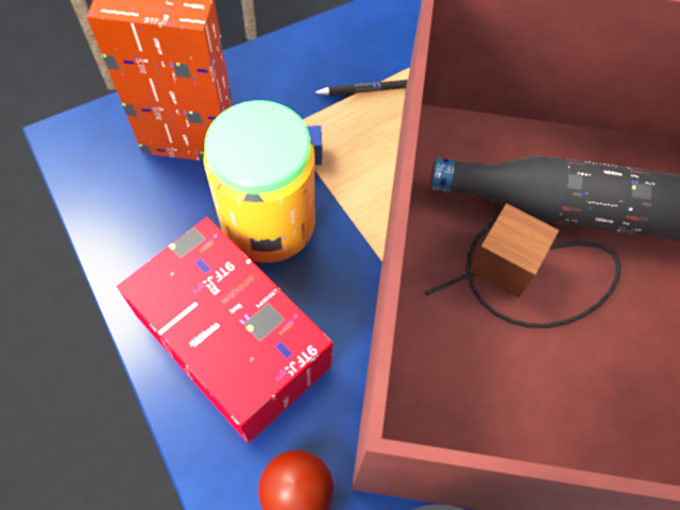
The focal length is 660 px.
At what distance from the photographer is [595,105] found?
65.7 cm

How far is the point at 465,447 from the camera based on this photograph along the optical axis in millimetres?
536

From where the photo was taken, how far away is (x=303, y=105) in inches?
27.30

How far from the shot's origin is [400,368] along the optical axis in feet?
1.85

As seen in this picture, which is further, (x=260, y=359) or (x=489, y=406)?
(x=489, y=406)

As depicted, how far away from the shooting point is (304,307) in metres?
0.59

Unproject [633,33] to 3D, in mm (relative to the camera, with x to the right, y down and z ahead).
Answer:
(254, -192, 572)

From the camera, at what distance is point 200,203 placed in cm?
63.6

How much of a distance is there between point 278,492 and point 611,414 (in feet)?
0.94

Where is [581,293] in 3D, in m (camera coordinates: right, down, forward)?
(0.220, 0.035, 0.601)

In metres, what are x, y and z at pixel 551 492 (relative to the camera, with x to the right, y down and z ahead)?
(0.128, 0.144, 0.399)

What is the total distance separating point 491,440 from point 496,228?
0.18 meters

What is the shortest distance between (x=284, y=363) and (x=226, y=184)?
14.4cm

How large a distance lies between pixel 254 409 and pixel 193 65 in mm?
278

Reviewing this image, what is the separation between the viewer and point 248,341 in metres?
0.51

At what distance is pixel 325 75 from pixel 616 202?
0.33 m

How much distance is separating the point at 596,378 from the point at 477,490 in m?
0.19

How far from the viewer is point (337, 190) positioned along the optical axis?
0.65 metres

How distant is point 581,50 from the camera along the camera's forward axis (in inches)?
23.50
